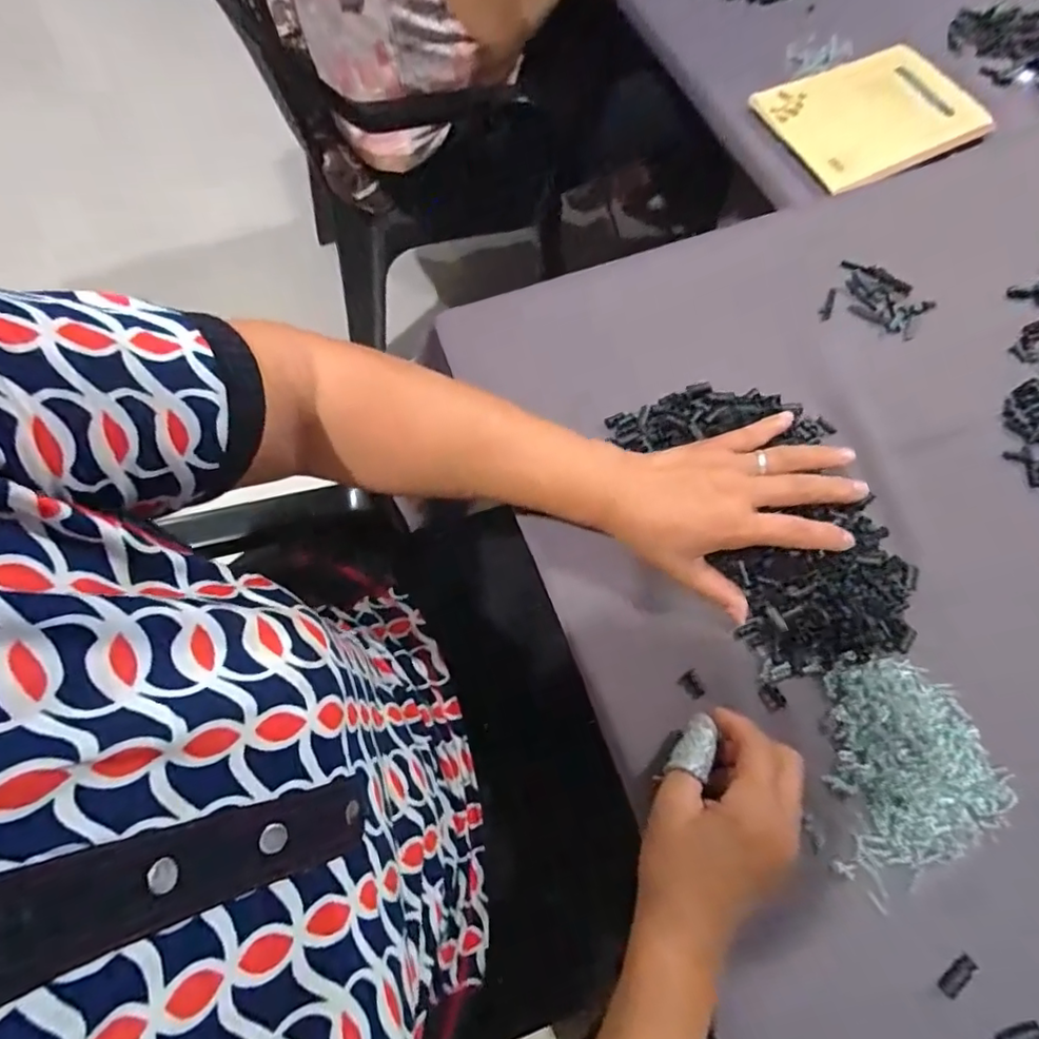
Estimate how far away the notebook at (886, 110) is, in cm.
62.0
